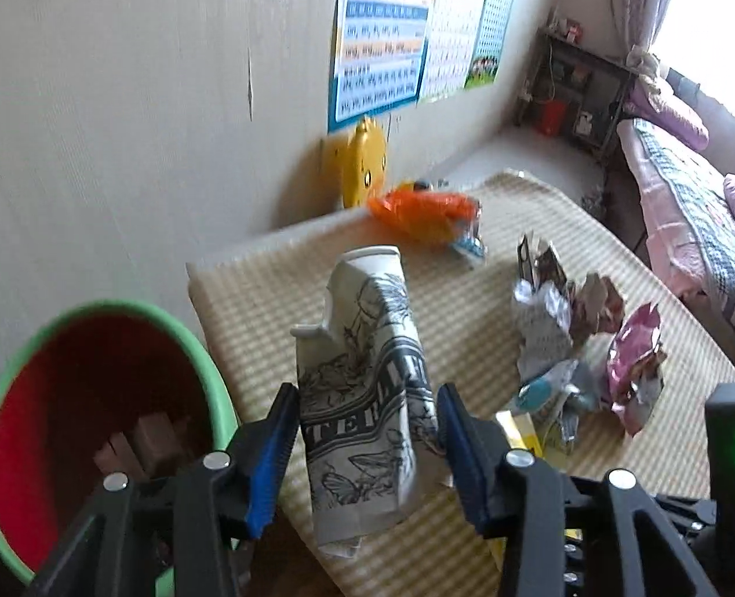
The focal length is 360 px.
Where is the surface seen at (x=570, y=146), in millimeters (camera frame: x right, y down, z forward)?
(1402, -1061, 2029)

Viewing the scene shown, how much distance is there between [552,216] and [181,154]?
533mm

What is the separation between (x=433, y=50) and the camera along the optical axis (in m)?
0.82

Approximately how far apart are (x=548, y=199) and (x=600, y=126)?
214.7 centimetres

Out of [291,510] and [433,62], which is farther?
[433,62]

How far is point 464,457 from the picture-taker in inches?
3.23

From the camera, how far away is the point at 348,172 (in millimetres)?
687

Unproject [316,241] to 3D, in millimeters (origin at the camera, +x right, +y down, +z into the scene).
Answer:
(-52, -58, 360)

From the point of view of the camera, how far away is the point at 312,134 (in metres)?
0.64

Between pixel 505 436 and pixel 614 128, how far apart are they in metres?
2.58

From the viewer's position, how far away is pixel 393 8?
58.7cm

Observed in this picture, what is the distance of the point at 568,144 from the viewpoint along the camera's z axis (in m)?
2.06

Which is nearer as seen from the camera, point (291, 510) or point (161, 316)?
point (291, 510)

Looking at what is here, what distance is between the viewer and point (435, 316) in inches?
12.25

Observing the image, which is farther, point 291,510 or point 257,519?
point 291,510

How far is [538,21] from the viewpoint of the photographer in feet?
4.95

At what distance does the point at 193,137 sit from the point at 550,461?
1.821ft

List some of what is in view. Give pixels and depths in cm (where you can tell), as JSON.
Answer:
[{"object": "bin", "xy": [100, 309], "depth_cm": 23.7}, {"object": "crushed white paper cup", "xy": [367, 356], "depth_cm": 10.9}, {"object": "bed", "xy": [691, 217]}]
